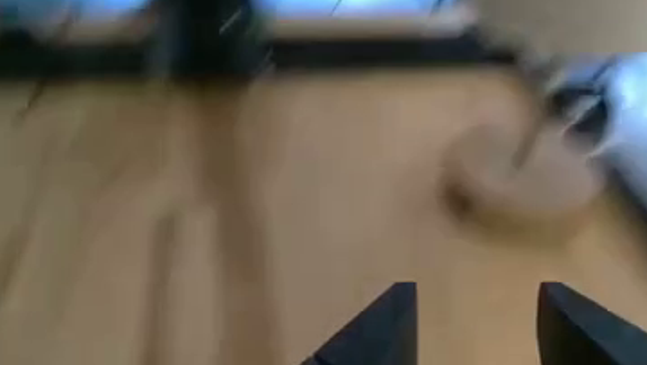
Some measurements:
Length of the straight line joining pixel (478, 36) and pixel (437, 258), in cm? Approx. 40.3 cm.
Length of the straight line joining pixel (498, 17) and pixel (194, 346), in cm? Approx. 29.4 cm.
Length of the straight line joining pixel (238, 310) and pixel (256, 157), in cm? Approx. 18.1 cm.
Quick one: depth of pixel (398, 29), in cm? Approx. 76.3 cm.
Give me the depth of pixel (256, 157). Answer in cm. Approx. 56.3 cm.
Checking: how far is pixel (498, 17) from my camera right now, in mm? Approx. 374 mm.
